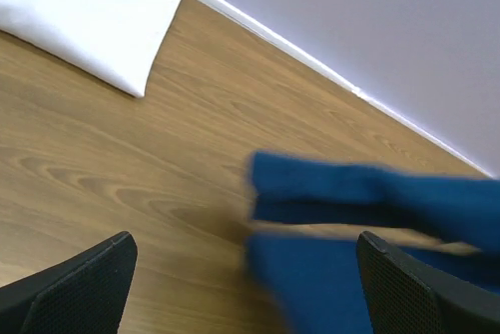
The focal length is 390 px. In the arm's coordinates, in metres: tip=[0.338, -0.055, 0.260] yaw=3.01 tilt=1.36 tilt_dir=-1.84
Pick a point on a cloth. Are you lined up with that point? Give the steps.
Cloth: at (99, 7)
Spot straight below the gripper: (104, 319)
Gap right in the picture ~ -0.063 m
Gap up in the picture ~ 0.307 m
Picture right, in the arm's axes = (cos(yaw), sin(yaw)) = (cos(3.01), sin(3.01)) = (-0.991, 0.131)
Picture up, in the arm's axes = (-sin(yaw), cos(yaw)) = (-0.131, -0.991)
Move = gap right * picture right + gap up * picture up = -0.063 * (-0.991, 0.131) + 0.307 * (-0.131, -0.991) = (0.022, -0.312) m
Goal = tip + move = (0.338, -0.055) + (0.022, -0.312) = (0.360, -0.367) m
Length of the move = sqrt(0.022**2 + (-0.312)**2) = 0.313 m
Lined up (within 0.02 m)? 0.313 >= 0.02, so no
